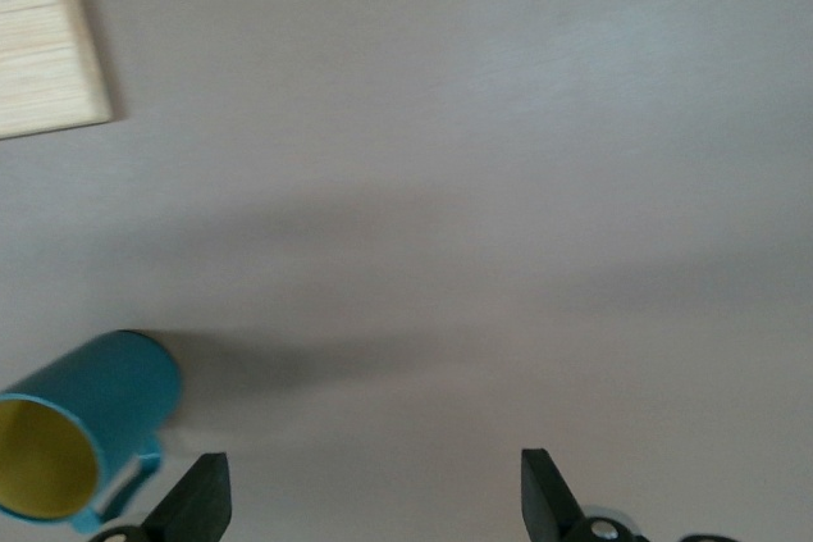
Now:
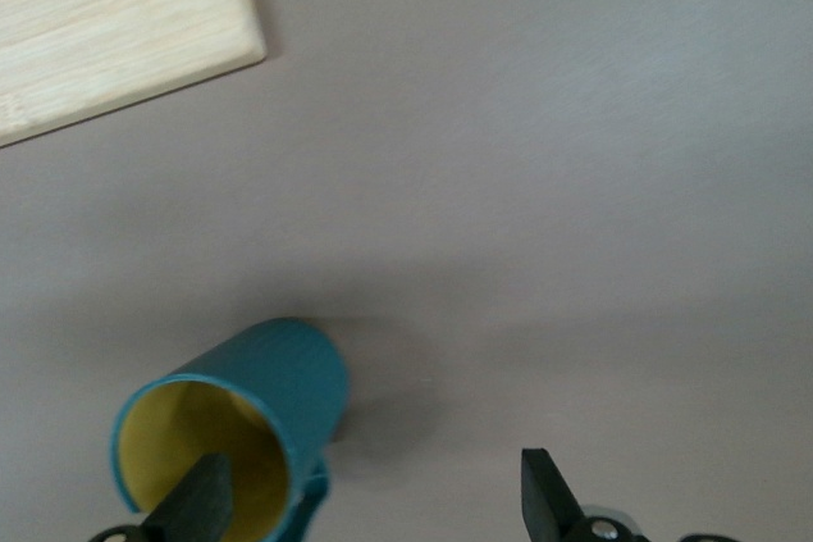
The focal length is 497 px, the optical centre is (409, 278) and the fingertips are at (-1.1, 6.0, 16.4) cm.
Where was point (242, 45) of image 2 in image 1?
[89, 113]
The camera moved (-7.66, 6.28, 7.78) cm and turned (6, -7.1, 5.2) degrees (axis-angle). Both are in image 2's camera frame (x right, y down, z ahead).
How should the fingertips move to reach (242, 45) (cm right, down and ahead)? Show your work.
In image 1: (89, 113)
Lens distortion: small
Without the rotation = (89, 113) rotated by (-6, 7.1, -5.2) degrees = (167, 202)
Shift in y = 202 - 45 = 157 px
Pixels from centre = 202 - 278 = -76 px
Depth = (focal length * move down - pixels from centre * move ahead) / shift = (497 * 6.28 - (-76) * 7.78) / 157 = (3121.16 - (-591.28)) / 157 = 3712.44 / 157 = 23.6 cm
Right of the camera: about -8.0 cm
Down from the camera: about -11.2 cm
Offset = (right, down, depth) - fingertips = (-8.0, -11.2, 23.6) - (-1.1, 6.0, 16.4) = (-6.9, -17.2, 7.2) cm
Between the fingers? no
